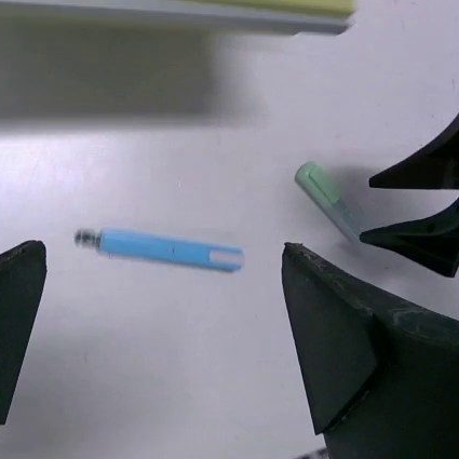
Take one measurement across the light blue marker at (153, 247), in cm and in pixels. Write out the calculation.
Physical size ≈ 14.0 cm
Opposite edges: (76, 237), (243, 259)
Apparent size = √((243 − 76)² + (259 − 237)²) = 168 px
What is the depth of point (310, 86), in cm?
42.5
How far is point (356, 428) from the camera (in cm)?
8.6
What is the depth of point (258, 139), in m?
0.393
